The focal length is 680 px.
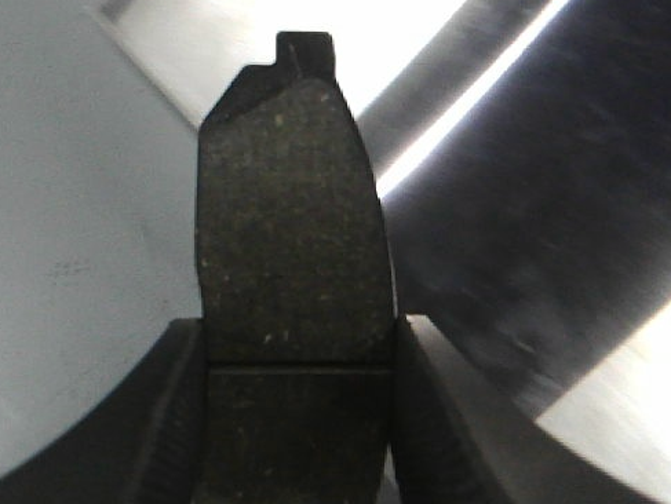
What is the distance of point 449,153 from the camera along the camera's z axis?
333 mm

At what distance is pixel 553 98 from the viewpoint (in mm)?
334

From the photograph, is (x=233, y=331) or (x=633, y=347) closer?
(x=233, y=331)

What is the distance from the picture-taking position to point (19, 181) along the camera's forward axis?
1007mm

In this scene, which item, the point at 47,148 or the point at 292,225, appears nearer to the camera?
the point at 292,225

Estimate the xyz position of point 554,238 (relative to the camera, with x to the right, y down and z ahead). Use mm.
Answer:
(102, -7, 324)

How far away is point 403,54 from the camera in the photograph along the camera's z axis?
0.348 metres

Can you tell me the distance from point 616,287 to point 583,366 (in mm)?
39

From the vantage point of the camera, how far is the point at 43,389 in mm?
960

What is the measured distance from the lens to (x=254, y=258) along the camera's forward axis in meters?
0.123

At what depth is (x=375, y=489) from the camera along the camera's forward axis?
0.130m

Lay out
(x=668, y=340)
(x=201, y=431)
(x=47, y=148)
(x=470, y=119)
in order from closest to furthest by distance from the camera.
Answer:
(x=201, y=431) < (x=668, y=340) < (x=470, y=119) < (x=47, y=148)

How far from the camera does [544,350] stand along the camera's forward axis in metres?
0.312

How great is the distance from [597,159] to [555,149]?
1.9 cm

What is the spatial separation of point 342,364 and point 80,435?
0.174 feet

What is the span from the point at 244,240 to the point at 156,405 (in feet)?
0.129

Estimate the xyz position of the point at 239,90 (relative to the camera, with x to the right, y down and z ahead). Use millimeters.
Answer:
(-18, -30, 124)

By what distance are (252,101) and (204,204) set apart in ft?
0.068

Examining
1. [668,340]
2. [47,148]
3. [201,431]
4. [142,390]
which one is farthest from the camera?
[47,148]

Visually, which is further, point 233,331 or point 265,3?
point 265,3

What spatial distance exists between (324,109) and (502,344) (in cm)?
22.0

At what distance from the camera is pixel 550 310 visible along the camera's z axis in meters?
0.317

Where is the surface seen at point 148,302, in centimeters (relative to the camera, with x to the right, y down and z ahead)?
(-30.8, 8.2, 110.8)
